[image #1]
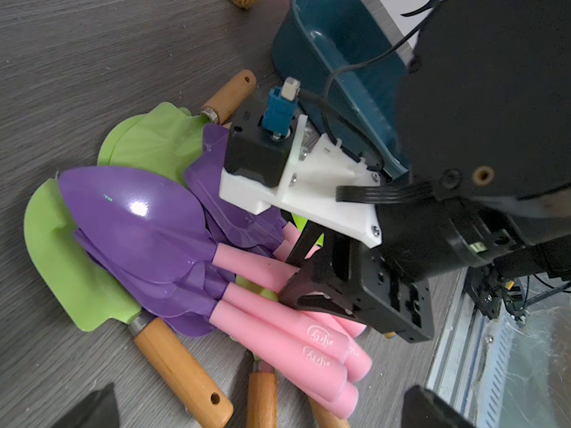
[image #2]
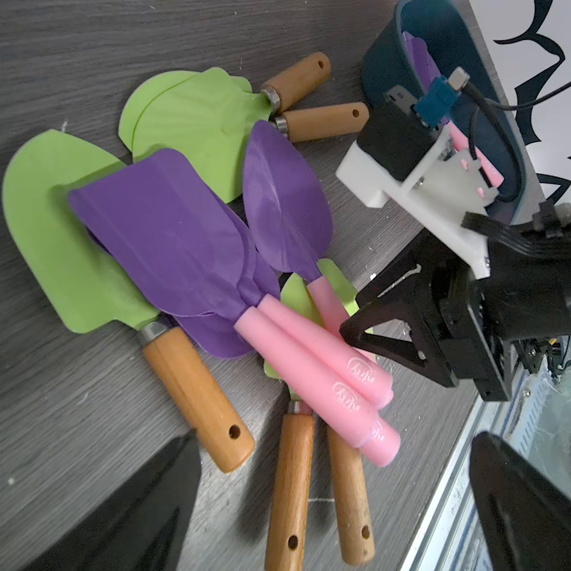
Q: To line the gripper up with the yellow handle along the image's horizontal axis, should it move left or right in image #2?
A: left
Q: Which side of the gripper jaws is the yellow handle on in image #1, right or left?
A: left
